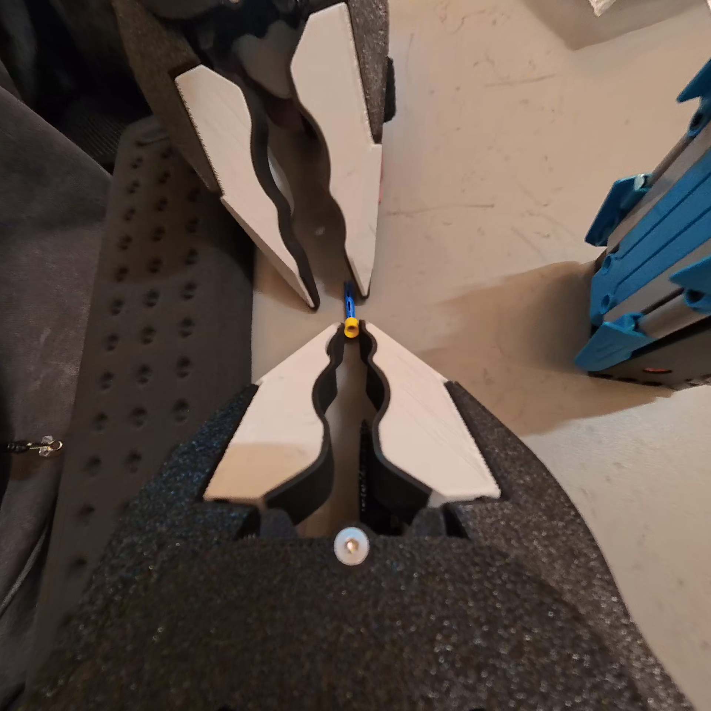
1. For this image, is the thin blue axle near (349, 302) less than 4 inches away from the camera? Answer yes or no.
No.
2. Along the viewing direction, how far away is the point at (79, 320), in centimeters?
21.8 centimeters.
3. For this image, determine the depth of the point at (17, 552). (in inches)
7.0 inches.
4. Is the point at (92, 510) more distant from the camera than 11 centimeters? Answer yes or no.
Yes.
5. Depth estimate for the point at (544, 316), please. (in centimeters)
13.7 centimeters.
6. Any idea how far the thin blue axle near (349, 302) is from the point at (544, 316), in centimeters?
9.2 centimeters.
